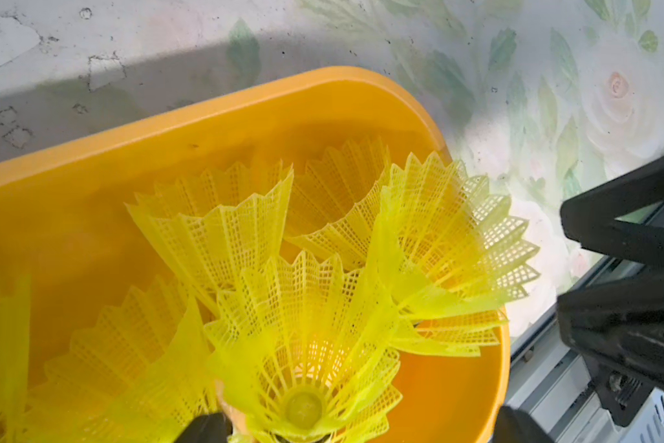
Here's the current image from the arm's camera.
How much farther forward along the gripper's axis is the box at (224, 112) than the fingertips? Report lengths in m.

0.077 m

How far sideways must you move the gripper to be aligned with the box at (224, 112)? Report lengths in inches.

left: 1.8 in

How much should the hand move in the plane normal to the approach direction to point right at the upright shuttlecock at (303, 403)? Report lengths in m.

left: 0.020 m, down: 0.048 m

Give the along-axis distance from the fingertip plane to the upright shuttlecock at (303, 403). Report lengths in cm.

3.9 cm

